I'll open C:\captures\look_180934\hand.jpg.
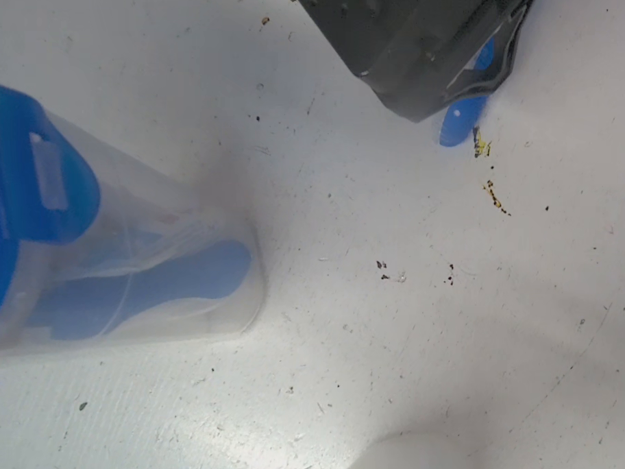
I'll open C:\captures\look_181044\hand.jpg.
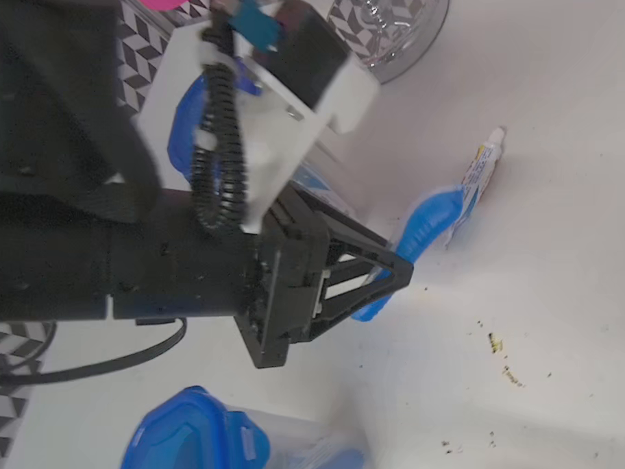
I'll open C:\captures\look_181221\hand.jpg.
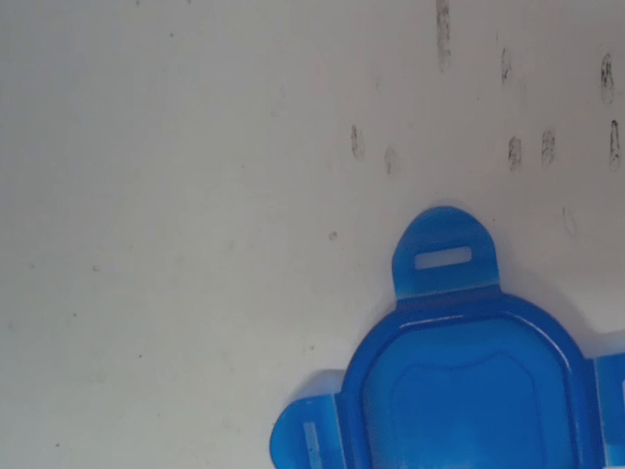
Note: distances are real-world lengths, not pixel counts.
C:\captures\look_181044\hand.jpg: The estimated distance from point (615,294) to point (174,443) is 10.9 inches.
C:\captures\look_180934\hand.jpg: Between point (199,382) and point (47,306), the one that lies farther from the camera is point (199,382).
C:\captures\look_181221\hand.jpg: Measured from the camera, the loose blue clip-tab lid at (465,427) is 5.1 inches away.
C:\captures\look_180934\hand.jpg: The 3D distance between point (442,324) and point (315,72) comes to 5.6 inches.
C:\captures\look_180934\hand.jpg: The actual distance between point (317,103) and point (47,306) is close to 6.6 inches.
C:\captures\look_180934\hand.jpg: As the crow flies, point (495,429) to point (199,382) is 6.1 inches.
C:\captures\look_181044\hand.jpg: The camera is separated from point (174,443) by 10.1 inches.
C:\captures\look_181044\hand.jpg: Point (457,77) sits 16.9 inches from the camera.
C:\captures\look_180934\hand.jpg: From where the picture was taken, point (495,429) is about 8.1 inches away.
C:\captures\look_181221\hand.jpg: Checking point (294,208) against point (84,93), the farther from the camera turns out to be point (84,93).
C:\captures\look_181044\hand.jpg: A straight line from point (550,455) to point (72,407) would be 21.3 inches long.
